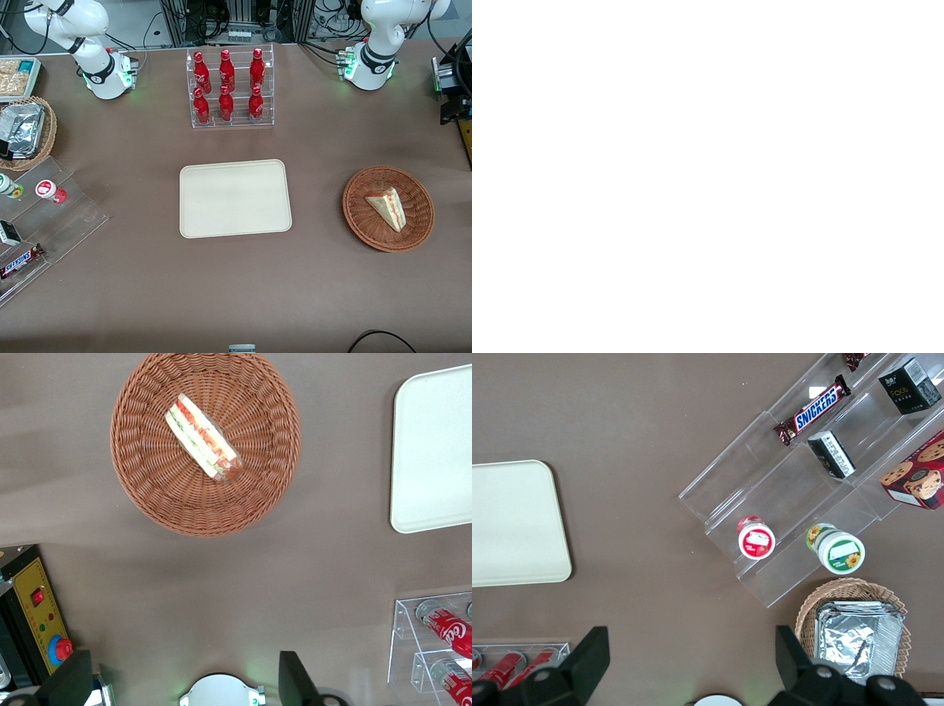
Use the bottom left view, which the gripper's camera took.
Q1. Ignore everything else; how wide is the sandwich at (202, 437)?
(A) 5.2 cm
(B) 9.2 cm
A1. A

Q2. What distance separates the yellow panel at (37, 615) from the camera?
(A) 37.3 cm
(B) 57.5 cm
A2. B

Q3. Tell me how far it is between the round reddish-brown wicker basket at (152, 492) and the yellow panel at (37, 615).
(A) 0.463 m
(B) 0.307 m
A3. B

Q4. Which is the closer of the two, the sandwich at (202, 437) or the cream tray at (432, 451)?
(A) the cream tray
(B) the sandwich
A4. B

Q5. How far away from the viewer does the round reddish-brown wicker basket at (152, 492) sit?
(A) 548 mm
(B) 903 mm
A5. A

